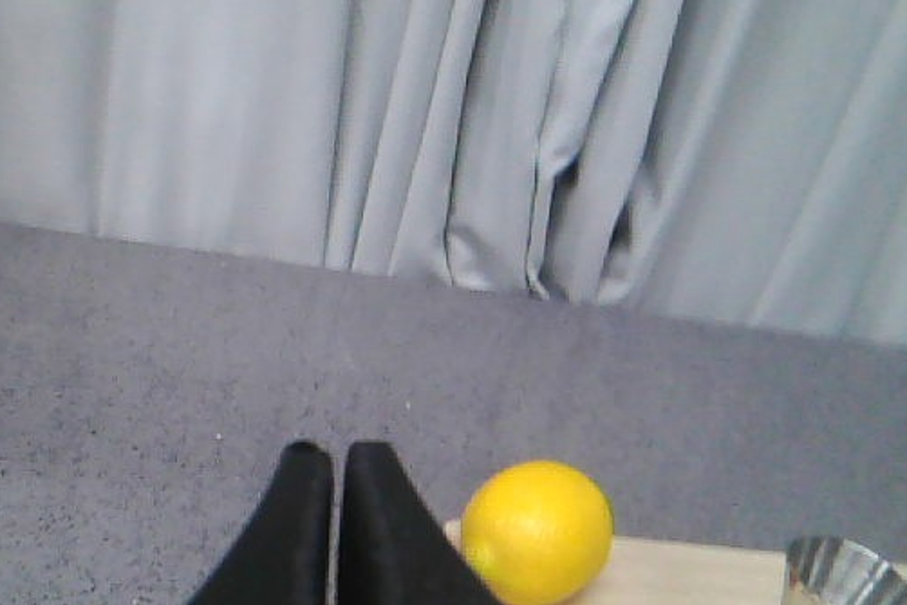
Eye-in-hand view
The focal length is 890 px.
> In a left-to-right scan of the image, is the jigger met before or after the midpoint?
after
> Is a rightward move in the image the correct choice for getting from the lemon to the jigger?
yes
